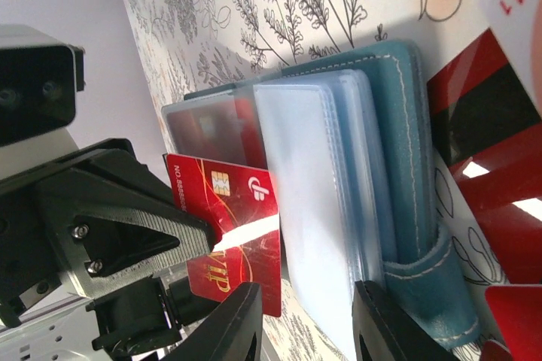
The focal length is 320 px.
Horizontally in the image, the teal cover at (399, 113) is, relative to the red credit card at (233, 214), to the right.
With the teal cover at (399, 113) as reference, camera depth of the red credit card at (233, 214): farther.
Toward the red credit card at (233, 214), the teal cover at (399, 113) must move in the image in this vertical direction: down.
